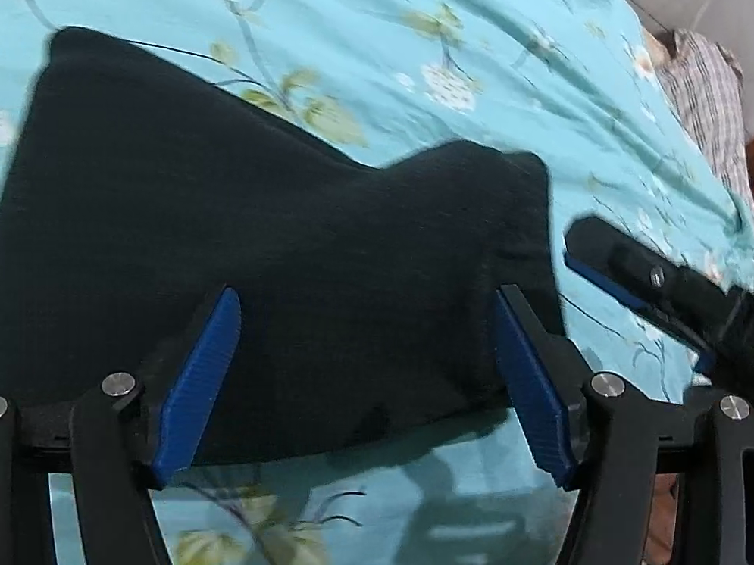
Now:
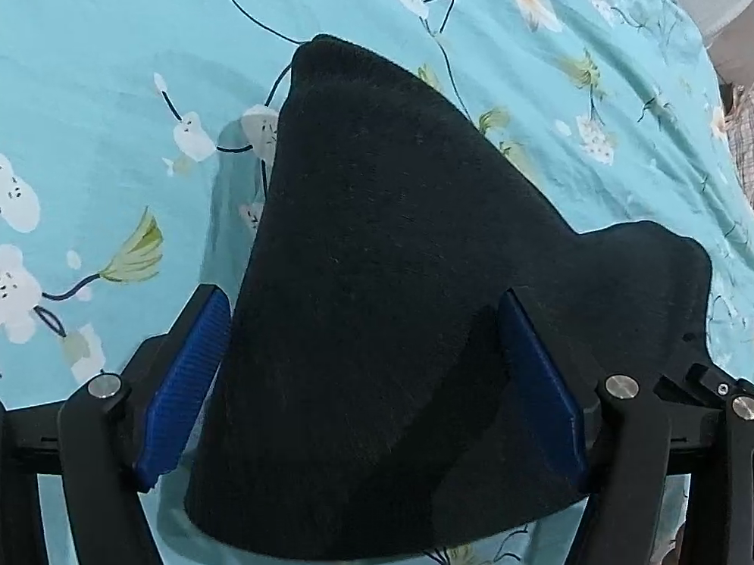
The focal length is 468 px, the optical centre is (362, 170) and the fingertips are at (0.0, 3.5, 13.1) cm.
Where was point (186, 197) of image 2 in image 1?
out of view
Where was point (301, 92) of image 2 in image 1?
[42, 70]
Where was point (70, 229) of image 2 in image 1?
out of view
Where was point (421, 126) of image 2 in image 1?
[145, 86]
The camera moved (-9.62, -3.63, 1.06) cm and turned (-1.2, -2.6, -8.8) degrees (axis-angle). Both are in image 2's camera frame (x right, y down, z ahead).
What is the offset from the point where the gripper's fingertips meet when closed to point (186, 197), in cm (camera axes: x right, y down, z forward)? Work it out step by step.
In image 1: out of view, so can't triangulate
Estimated depth ~ 15.6 cm
Right of the camera ~ -6.2 cm
Down from the camera ~ 1.0 cm
From the fingertips = (right, down, depth) - fingertips = (-6.2, 1.0, 15.6) - (0.0, 3.5, 13.1) = (-6.2, -2.5, 2.5) cm
If I closed now, would that point be between the fingertips? no
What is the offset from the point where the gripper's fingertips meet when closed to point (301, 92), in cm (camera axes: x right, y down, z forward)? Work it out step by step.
In image 1: (42, 70)
Lens distortion: too large to triangulate
Estimated depth ~ 14.7 cm
Right of the camera = (x - centre x) * depth / focal length = (301 - 362) * 14.7 / 468 = -1.9 cm
Down from the camera = (y - centre y) * depth / focal length = (92 - 170) * 14.7 / 468 = -2.4 cm
From the fingertips = (right, down, depth) - fingertips = (-1.9, -2.4, 14.7) - (0.0, 3.5, 13.1) = (-1.9, -5.9, 1.6) cm
If I closed now, would that point be between the fingertips? no
